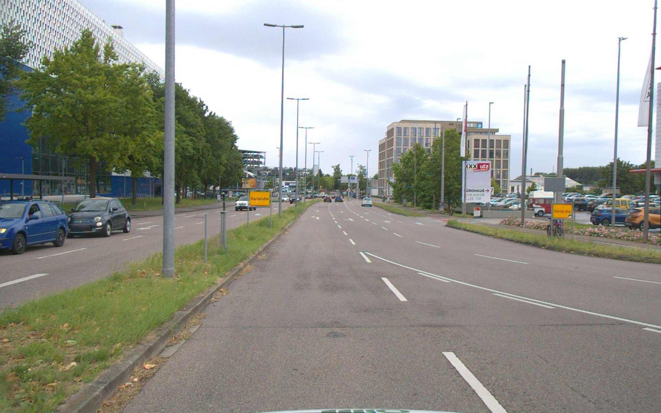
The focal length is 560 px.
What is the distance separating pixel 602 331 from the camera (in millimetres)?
7140

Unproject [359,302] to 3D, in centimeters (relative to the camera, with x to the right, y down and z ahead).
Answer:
(37, 150, 877)

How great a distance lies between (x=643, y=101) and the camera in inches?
1037

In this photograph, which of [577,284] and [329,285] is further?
[577,284]

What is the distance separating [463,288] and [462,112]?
49825mm

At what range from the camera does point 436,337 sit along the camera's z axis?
662 cm

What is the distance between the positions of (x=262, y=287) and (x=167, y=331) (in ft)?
13.2

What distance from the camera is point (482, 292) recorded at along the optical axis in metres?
10.3

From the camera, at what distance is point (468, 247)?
22387 mm

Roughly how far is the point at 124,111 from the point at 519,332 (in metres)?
42.9

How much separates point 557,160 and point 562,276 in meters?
22.1

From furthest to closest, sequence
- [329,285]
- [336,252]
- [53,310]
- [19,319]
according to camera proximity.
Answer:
[336,252] → [329,285] → [53,310] → [19,319]

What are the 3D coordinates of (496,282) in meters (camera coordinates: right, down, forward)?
(3.38, 1.59, 11.66)

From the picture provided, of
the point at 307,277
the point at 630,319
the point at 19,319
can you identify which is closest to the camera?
the point at 19,319

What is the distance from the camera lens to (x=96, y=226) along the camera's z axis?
70.2ft

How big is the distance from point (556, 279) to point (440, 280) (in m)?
2.80

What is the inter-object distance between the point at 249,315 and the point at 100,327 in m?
2.16

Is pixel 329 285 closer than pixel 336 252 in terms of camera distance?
Yes

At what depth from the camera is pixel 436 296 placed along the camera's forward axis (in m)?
9.45

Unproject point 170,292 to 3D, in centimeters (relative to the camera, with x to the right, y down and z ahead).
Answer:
(-242, 124, 813)

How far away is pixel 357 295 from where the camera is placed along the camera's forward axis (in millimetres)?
9588

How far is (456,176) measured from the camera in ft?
221

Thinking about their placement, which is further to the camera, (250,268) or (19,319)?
(250,268)
